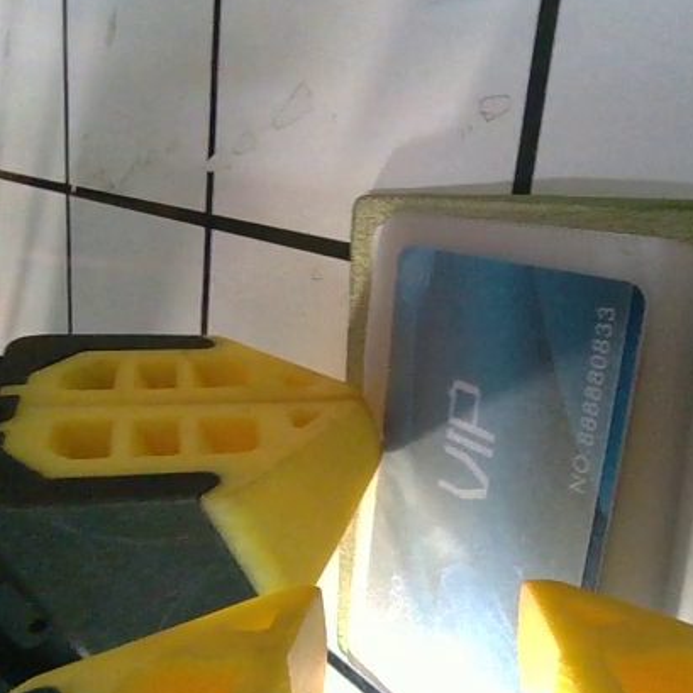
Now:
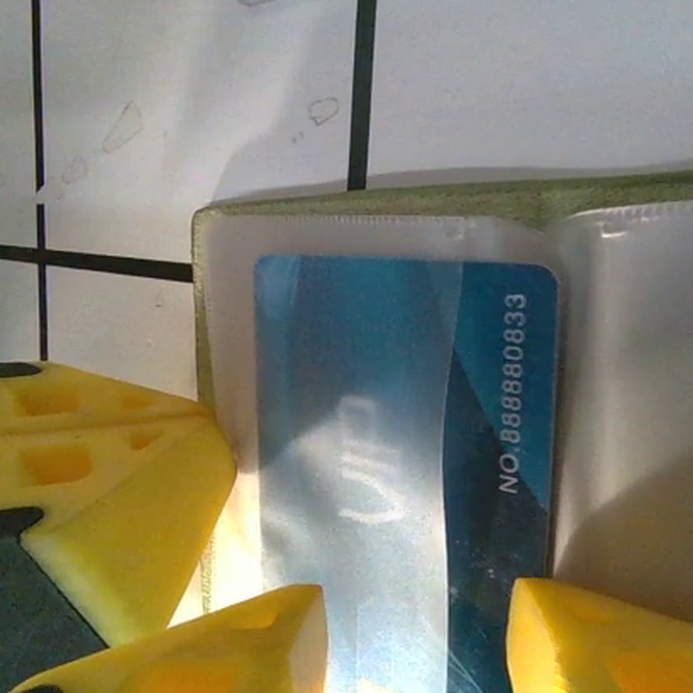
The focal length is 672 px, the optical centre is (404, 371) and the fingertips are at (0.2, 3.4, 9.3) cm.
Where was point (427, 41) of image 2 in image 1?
[610, 44]
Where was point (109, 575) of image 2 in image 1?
[268, 539]
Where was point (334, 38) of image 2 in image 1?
[513, 34]
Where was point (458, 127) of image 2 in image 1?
[631, 135]
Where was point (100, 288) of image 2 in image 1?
[262, 257]
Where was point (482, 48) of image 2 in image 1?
[666, 55]
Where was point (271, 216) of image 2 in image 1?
[434, 212]
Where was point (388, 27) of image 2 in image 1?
[570, 26]
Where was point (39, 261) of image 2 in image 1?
[206, 225]
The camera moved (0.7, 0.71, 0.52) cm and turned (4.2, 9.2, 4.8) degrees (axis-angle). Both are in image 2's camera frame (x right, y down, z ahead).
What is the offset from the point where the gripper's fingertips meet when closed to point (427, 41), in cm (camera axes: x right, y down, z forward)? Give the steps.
In image 1: (610, 44)
Lens distortion: small
With the camera's turn undone = (610, 44) rotated by (-4.2, -9.2, -4.8) degrees = (468, 101)
Parallax in y = 101 - 41 = 60 px
Pixels from centre = 101 - 371 = -270 px
Depth = (focal length · move down - pixels from centre · move ahead) / parallax = (672 · 0.71 - (-270) · 0.52) / 60 = (477.12 - (-140.4)) / 60 = 617.52 / 60 = 10.3 cm
Right of the camera = (x - centre x) · depth / focal length = (427 - 404) · 10.3 / 672 = 0.4 cm
Down from the camera = (y - centre y) · depth / focal length = (41 - 371) · 10.3 / 672 = -5.1 cm
From the fingertips = (right, down, depth) - fingertips = (0.4, -5.1, 10.3) - (0.2, 3.4, 9.3) = (0.2, -8.5, 1.0) cm
Between the fingers? no
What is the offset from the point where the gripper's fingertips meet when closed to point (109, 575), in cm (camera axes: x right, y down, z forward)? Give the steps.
In image 1: (268, 539)
Lens distortion: small
With the camera's turn undone = (268, 539) rotated by (-4.2, -9.2, -4.8) degrees = (164, 618)
Parallax in x = 164 - 109 = 55 px
Pixels from centre = 164 - 404 = -240 px
Depth = (focal length · move right - pixels from centre · move ahead) / parallax = (672 · 0.7 - (-240) · 0.52) / 55 = (470.4 - (-124.8)) / 55 = 595.2 / 55 = 10.8 cm
Right of the camera = (x - centre x) · depth / focal length = (109 - 404) · 10.8 / 672 = -4.7 cm
Down from the camera = (y - centre y) · depth / focal length = (575 - 371) · 10.8 / 672 = 3.3 cm
From the fingertips = (right, down, depth) - fingertips = (-4.7, 3.3, 10.8) - (0.2, 3.4, 9.3) = (-4.9, -0.1, 1.5) cm
Between the fingers? no
